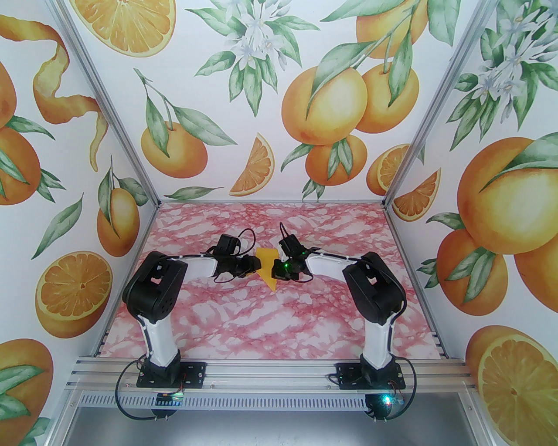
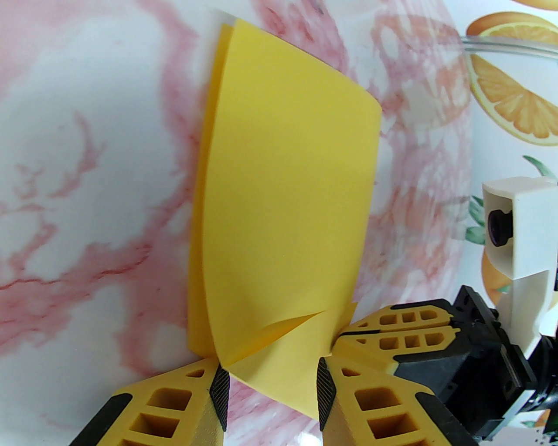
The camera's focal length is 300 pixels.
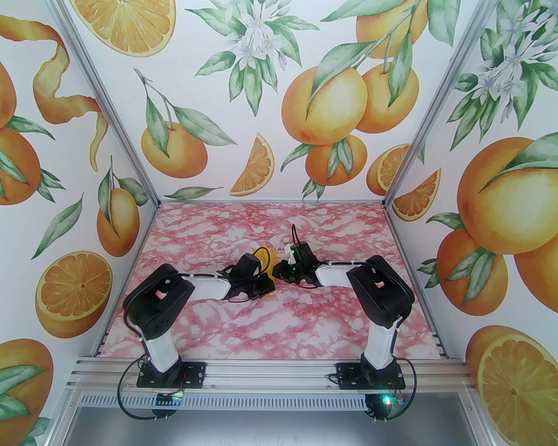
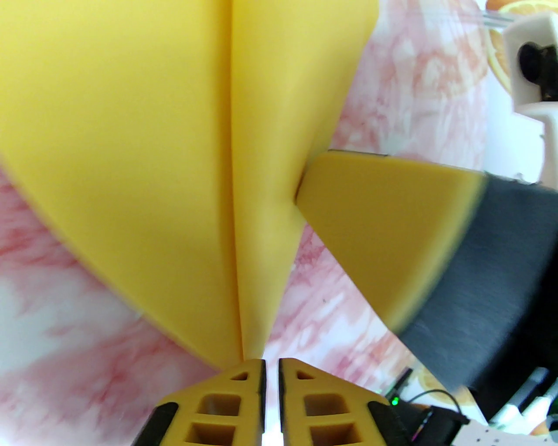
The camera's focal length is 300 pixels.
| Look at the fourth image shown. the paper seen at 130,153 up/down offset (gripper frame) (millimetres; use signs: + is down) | -71 |
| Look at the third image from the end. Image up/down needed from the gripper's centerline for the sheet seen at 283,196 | up |
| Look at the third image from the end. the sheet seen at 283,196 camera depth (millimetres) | 100 |
